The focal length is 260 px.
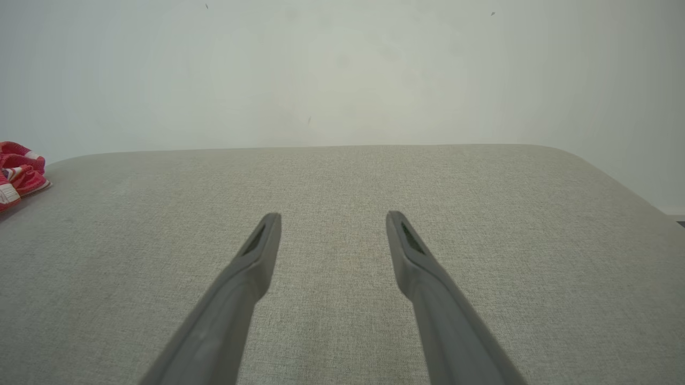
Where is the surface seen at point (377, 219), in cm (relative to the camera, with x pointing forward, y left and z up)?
(27.4, -3.6, -0.6)

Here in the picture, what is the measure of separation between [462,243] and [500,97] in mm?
494

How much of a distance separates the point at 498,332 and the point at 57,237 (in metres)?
0.45

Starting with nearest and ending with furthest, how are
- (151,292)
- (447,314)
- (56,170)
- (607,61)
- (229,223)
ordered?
(447,314) < (151,292) < (229,223) < (56,170) < (607,61)

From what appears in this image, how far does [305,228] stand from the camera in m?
0.27

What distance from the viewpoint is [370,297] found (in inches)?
8.13

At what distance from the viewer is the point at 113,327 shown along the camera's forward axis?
199 mm

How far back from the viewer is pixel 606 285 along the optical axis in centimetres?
20.2

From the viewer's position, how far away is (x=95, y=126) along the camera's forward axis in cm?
68.0

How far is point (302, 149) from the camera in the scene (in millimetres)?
472

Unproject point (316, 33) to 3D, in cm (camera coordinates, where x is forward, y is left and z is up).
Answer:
(53.2, 5.6, 37.6)

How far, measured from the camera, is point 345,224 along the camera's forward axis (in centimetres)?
27.1

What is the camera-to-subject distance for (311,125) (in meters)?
0.64

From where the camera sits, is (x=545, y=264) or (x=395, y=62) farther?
(x=395, y=62)

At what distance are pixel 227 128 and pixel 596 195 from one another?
28.65 inches

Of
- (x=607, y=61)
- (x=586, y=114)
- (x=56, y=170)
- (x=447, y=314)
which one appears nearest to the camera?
(x=447, y=314)

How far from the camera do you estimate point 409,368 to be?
0.551 feet

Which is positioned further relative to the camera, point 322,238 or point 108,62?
point 108,62

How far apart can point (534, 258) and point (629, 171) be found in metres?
0.71

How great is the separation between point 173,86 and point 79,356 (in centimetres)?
63.0

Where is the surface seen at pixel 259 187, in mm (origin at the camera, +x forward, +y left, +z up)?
(337, 109, 34)

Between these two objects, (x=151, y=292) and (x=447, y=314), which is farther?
(x=151, y=292)

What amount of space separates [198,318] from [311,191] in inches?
10.30
